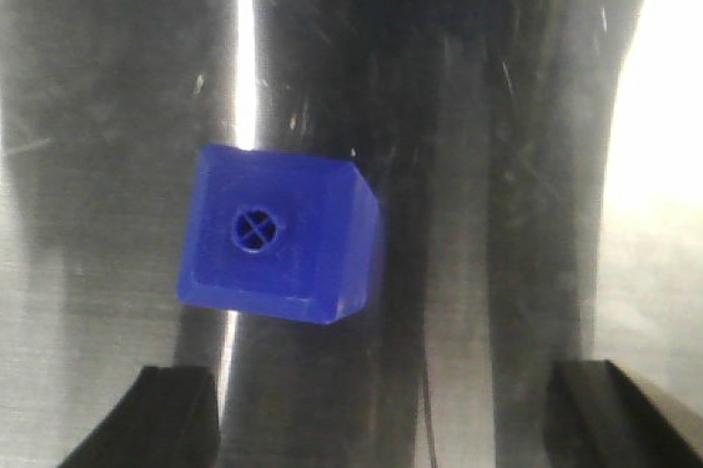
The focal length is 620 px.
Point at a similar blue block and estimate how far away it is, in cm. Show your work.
Position in the image: (282, 226)
Endpoints: (269, 314), (292, 155)
Size in the image = sqrt((292 - 269)^2 + (314 - 155)^2) = 161 px
Physical size ≈ 4.5 cm
Distance = focal length * physical size / size in the image = 620 * 4.5 / 161 = 17.3 cm
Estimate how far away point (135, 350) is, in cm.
24.2
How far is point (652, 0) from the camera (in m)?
0.245
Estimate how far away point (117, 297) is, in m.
0.245
